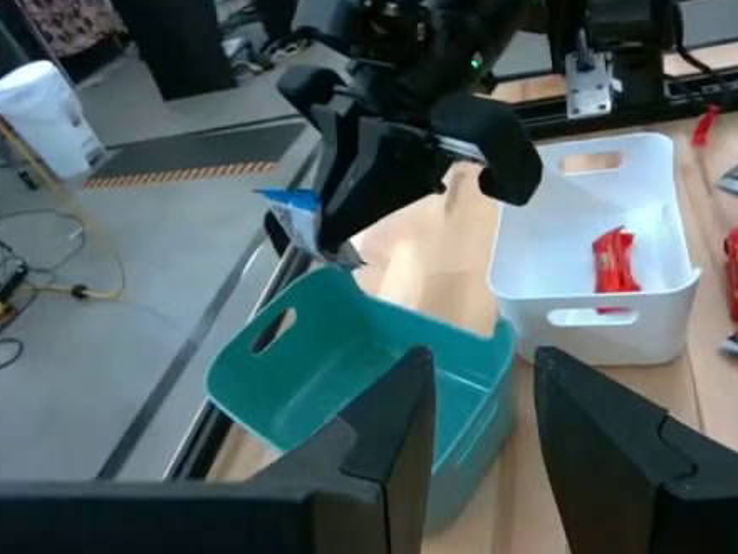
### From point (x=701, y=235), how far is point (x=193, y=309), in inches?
79.3 inches or so.

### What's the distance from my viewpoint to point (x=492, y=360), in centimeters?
Approximately 37.4 centimeters.

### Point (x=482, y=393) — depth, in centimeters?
About 39.6 centimeters.

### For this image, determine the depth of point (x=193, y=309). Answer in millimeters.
Looks like 2202 millimeters.

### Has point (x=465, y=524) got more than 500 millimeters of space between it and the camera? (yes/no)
No.

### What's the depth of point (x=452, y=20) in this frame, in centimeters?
28.6 centimeters from the camera.

